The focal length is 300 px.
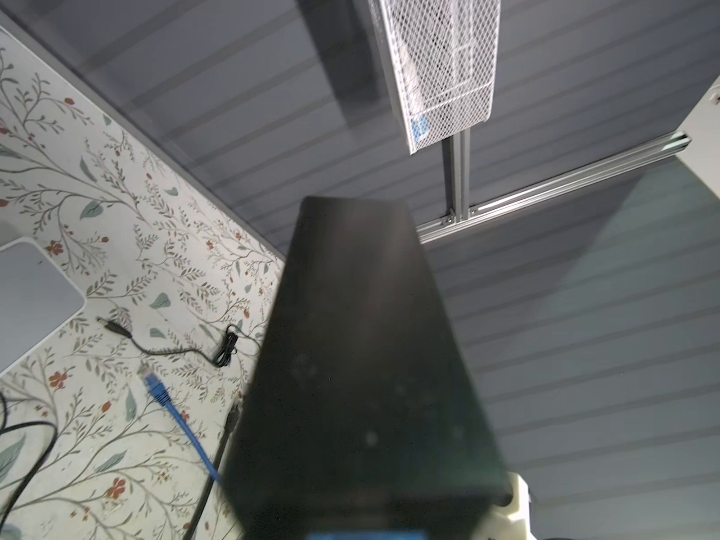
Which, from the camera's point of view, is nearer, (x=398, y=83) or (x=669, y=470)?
(x=398, y=83)

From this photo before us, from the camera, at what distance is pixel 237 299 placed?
20.54 inches

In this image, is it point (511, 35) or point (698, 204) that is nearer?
point (511, 35)

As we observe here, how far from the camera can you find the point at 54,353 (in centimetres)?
25.4

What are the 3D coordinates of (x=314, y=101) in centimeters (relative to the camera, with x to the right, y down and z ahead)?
(-7.1, -24.2, 46.5)

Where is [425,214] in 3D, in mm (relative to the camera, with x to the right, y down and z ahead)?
(163, -131, 773)

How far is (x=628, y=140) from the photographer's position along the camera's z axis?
0.684 m

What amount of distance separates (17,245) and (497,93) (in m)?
0.631

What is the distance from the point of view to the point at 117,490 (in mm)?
269

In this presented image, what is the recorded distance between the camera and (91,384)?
0.274 m

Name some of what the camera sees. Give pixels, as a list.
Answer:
- mesh basket [443, 70]

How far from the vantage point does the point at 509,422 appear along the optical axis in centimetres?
61.0

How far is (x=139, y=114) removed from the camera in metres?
0.428

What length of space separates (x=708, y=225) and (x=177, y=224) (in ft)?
3.251

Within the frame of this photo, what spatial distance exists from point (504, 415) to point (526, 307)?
8.67 inches

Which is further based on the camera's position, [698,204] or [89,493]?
[698,204]

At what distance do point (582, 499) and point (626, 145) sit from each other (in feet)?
2.257

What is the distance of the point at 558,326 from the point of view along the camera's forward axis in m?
0.647
